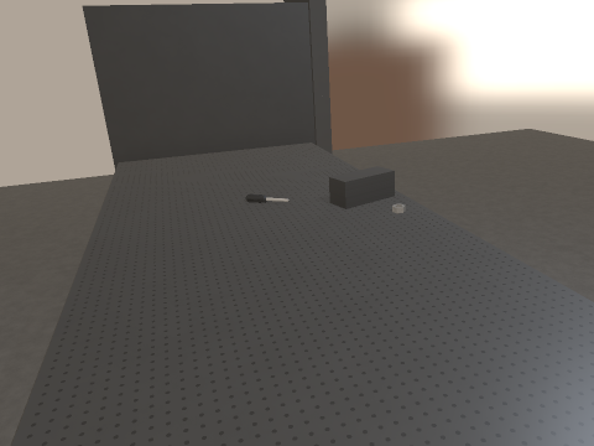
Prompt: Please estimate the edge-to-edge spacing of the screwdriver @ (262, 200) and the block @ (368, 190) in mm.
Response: ~74 mm

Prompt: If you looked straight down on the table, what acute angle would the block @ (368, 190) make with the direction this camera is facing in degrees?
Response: ~60°

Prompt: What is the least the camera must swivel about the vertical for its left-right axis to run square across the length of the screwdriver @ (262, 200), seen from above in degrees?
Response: ~67°

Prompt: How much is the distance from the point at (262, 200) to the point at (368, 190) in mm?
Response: ~192 mm

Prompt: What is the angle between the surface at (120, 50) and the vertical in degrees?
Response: ~0°

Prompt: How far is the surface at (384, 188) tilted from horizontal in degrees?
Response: ~90°

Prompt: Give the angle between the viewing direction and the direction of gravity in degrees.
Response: ~70°

